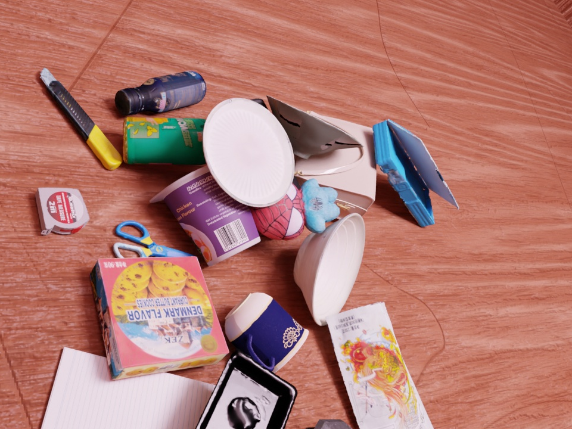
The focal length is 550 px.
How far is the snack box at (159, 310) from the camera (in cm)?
68.1
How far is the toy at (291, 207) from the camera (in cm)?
79.2
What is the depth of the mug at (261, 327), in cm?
71.5
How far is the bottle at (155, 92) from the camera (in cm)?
87.4
